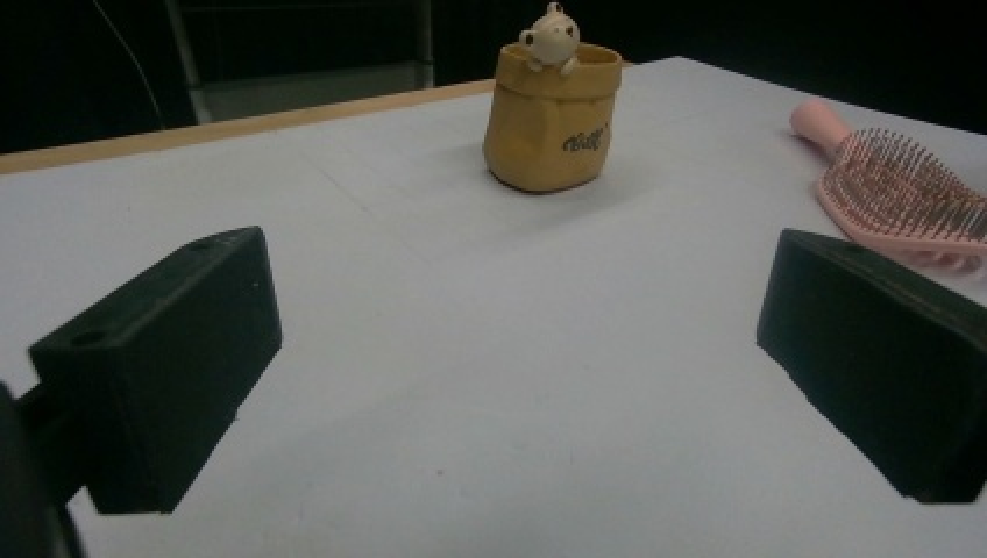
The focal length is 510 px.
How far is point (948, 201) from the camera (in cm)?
28.7
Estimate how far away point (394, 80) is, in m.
1.79
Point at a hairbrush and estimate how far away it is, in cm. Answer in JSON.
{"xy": [899, 191], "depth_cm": 30.8}
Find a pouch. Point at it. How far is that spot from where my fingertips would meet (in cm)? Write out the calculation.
Where the fingertips would meet: pixel (516, 257), depth ≈ 10.8 cm
Pouch: pixel (552, 119), depth ≈ 29.4 cm
Forward = object depth - fingertip depth = 29.4 - 10.8 = 18.6 cm
Right of the fingertips ≈ 2.9 cm
Down from the fingertips ≈ -8.9 cm
Distance = √(forward² + right² + down²) = √(18.6² + 2.9² + (-8.9)²) = 20.8 cm
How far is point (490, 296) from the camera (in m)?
0.23
